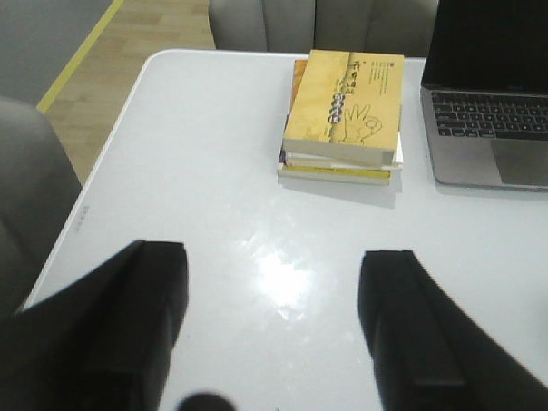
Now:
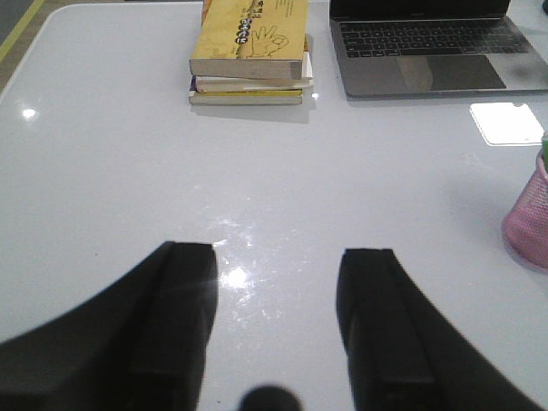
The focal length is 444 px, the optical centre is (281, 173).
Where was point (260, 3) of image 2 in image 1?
[354, 74]
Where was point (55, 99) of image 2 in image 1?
[153, 158]
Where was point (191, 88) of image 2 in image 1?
[280, 160]
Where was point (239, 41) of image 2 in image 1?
[332, 120]
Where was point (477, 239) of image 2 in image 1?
out of view
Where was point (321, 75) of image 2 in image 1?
[409, 152]
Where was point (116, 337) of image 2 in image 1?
on the gripper
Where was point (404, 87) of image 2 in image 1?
[497, 178]
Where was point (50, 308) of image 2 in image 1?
hidden
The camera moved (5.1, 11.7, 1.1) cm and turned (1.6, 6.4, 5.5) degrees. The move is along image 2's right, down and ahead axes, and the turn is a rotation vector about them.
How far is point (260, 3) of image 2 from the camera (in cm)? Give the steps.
Same point in image 1: (354, 74)
Lens distortion: small
With the camera's turn undone = (354, 74) rotated by (-1.6, -6.4, -5.5) degrees = (295, 84)
Parallax in y = 84 - 3 = 81 px
Pixels from centre = 84 - 173 = -89 px
Depth = (focal length × move down - pixels from centre × move ahead) / parallax = (444 × 11.7 - (-89) × 1.1) / 81 = (5194.8 - (-97.9)) / 81 = 5292.7 / 81 = 65.3 cm
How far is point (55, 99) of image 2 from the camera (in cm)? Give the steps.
Same point in image 1: (153, 158)
Lens distortion: small
With the camera's turn undone = (153, 158) rotated by (-1.6, -6.4, -5.5) degrees = (97, 185)
Parallax in y = 185 - 99 = 86 px
Pixels from centre = 185 - 173 = 12 px
Depth = (focal length × move down - pixels from centre × move ahead) / parallax = (444 × 11.7 - 12 × 1.1) / 86 = (5194.8 - 13.2) / 86 = 5181.6 / 86 = 60.3 cm
